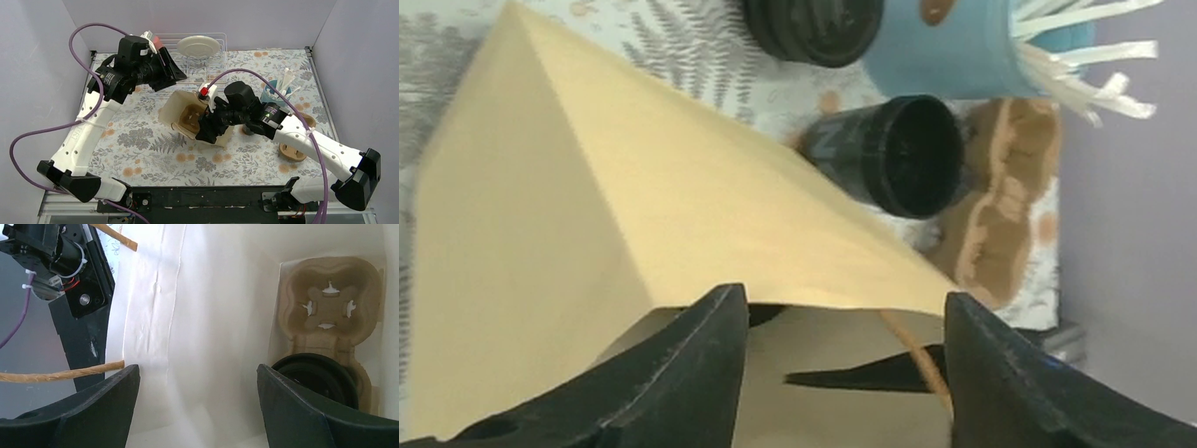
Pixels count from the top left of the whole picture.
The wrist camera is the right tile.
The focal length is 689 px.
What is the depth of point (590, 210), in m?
0.214
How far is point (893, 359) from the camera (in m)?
0.285
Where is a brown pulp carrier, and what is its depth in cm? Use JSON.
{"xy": [1003, 207], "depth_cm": 66.0}
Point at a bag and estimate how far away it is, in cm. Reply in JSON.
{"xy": [601, 216], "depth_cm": 20.9}
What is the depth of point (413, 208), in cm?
38.5
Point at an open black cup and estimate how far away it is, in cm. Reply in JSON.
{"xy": [902, 155], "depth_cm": 52.2}
